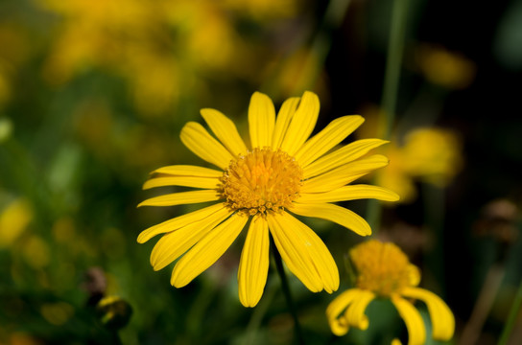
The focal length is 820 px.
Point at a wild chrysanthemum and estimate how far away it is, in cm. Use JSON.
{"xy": [265, 194], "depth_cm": 17.0}
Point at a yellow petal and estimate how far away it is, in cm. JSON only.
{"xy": [350, 195], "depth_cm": 16.0}
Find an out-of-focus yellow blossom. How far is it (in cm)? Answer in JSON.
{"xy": [422, 161], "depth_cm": 27.8}
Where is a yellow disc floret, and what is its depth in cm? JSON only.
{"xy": [261, 181], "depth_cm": 17.3}
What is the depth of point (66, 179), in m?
0.280
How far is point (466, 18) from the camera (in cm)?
34.8
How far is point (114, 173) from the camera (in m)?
0.303
